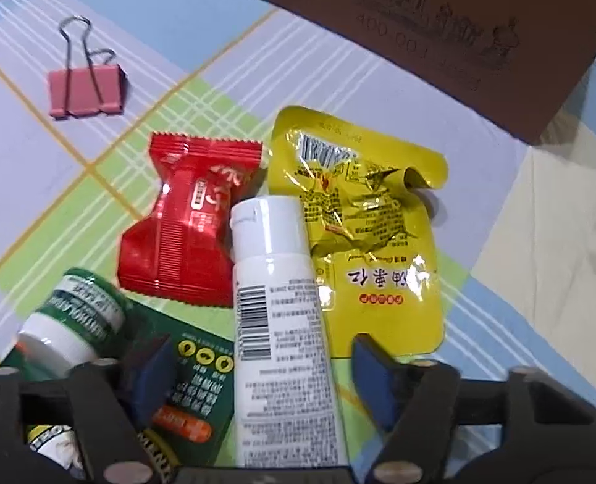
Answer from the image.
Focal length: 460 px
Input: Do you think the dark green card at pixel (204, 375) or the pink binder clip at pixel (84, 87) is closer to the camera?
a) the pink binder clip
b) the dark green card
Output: b)
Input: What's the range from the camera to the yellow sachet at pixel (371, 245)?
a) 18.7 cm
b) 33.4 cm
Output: a)
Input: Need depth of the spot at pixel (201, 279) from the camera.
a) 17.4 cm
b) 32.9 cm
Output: a)
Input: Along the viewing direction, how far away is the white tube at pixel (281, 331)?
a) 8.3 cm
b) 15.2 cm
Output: b)
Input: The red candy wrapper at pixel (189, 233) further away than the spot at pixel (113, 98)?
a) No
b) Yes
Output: a)
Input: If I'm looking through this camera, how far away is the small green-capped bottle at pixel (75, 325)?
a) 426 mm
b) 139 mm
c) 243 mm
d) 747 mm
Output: b)
